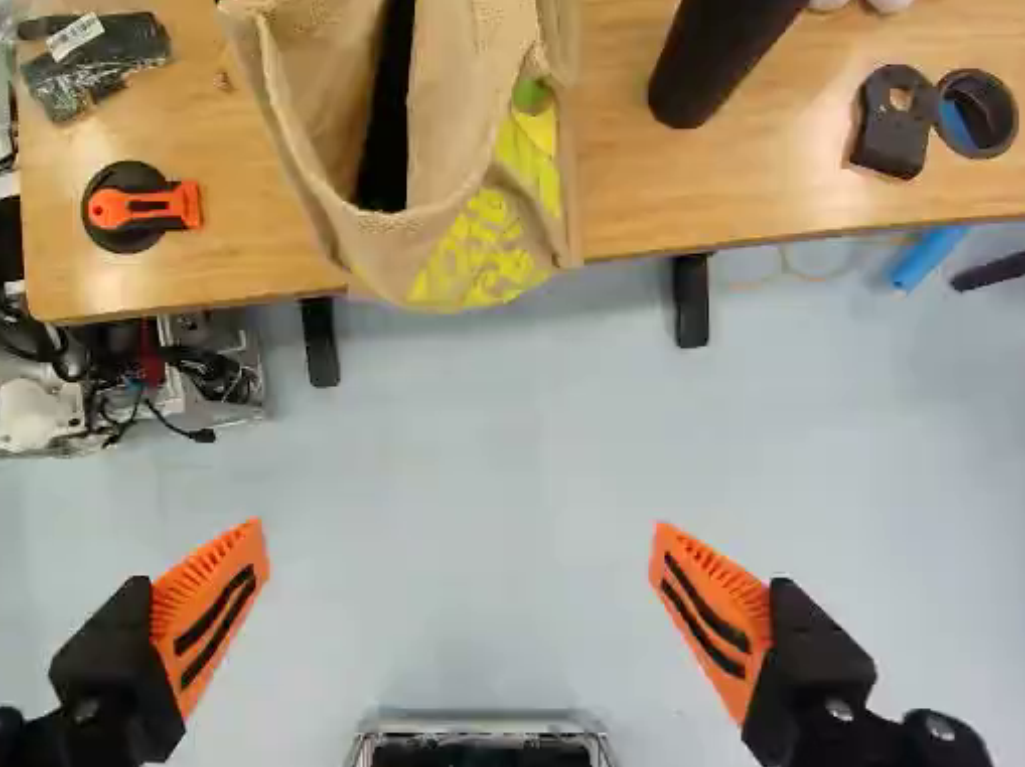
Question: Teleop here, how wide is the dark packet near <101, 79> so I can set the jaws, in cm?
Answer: 8.3 centimetres

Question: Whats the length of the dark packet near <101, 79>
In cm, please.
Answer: 14.5 centimetres

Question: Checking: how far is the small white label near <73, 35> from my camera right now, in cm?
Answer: 44.7 centimetres

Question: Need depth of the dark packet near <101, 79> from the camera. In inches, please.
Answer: 17.7 inches

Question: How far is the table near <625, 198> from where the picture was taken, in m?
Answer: 0.445 metres

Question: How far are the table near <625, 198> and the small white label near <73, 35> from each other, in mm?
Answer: 544 millimetres

